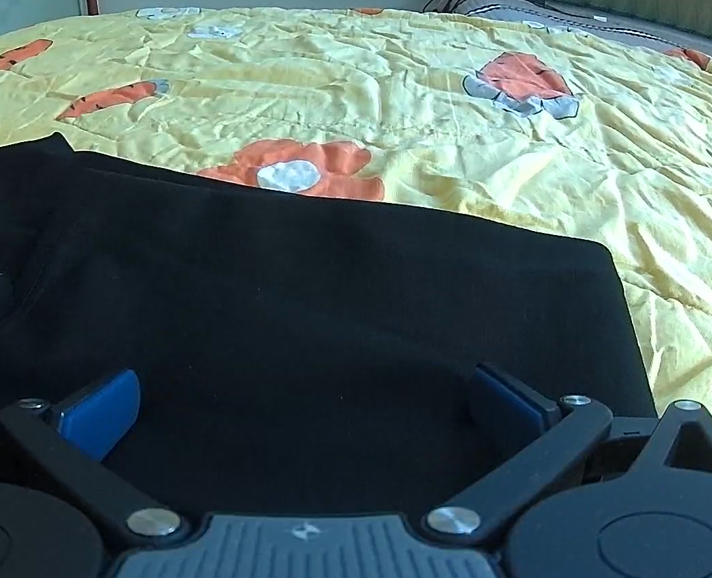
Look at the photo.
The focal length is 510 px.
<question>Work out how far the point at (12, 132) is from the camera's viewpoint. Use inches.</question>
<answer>11.6</answer>
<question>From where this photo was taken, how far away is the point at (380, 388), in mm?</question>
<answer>148</answer>
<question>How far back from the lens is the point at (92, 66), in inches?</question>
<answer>16.4</answer>
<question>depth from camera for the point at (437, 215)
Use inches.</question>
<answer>7.8</answer>
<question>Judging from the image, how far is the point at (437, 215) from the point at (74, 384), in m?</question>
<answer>0.143</answer>
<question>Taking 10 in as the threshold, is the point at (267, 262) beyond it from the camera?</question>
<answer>No</answer>
